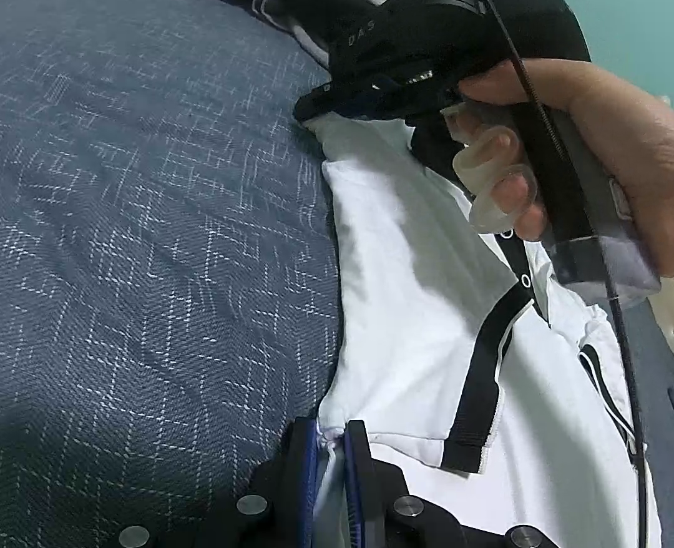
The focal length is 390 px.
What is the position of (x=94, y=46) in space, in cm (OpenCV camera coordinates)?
(-15.0, -15.3, 17.7)

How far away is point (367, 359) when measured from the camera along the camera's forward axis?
15.2 cm

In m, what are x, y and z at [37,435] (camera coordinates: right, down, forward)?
(-0.081, 0.040, 0.073)

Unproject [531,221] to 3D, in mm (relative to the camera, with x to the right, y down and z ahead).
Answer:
(83, -25, 149)

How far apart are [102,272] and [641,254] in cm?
20.5

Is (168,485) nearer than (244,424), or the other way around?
(168,485)

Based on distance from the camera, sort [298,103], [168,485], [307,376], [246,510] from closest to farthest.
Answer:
1. [246,510]
2. [168,485]
3. [307,376]
4. [298,103]

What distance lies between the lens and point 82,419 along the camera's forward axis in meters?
0.083

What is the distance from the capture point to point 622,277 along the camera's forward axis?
12.8 cm

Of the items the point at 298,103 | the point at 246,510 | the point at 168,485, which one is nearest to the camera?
the point at 246,510

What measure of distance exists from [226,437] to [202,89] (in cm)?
20.1

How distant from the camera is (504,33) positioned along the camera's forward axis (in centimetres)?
13.1

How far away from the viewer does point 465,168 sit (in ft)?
0.557

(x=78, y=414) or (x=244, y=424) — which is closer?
(x=78, y=414)

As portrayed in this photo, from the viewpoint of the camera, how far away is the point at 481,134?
0.165m

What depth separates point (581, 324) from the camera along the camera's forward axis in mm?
367

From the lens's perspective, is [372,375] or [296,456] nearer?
[296,456]

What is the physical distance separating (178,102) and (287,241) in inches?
4.26

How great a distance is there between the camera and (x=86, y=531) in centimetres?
6.7

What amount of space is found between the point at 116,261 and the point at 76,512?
0.082 meters

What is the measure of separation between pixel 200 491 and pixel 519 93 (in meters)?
0.193

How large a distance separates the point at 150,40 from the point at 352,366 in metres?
0.260

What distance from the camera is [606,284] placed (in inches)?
5.21
